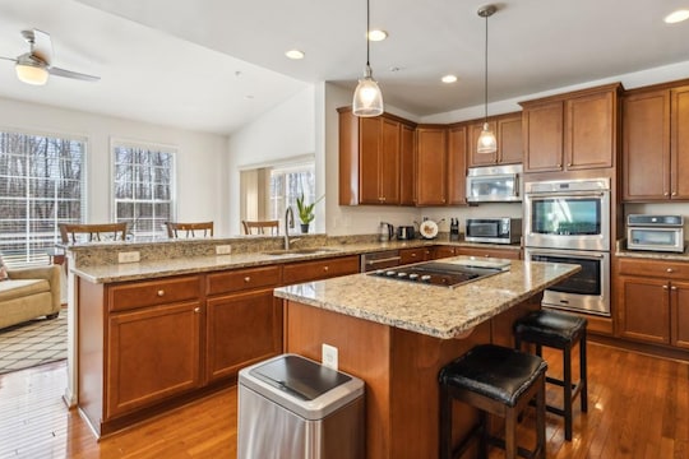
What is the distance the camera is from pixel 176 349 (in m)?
2.41

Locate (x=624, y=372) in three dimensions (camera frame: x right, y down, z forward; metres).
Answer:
(2.22, 1.14, 2.80)

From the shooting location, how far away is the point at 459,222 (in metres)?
4.96

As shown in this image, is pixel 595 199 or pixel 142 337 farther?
pixel 595 199

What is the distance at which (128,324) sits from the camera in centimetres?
219

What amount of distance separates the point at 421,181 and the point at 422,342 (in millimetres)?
3544

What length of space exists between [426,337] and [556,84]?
3.76m

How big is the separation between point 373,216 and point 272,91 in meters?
2.38

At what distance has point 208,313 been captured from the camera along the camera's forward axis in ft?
8.34

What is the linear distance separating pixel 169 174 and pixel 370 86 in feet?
17.5

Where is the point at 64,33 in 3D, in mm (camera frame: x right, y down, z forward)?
(-2563, -1805, 3496)

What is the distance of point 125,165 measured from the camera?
5.77 m

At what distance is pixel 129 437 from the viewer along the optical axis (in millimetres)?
2170

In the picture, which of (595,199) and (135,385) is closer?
(135,385)

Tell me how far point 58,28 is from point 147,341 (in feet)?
10.0

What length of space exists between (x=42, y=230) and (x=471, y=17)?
5.77 metres

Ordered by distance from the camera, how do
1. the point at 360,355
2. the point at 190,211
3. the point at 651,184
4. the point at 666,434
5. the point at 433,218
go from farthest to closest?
the point at 190,211 > the point at 433,218 > the point at 651,184 > the point at 666,434 > the point at 360,355

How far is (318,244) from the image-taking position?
4037mm

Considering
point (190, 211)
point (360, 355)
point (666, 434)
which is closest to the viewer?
point (360, 355)

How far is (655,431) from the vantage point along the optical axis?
203 centimetres

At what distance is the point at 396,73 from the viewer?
145 inches

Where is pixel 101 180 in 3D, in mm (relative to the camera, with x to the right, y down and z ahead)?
(-3460, -710, 5458)
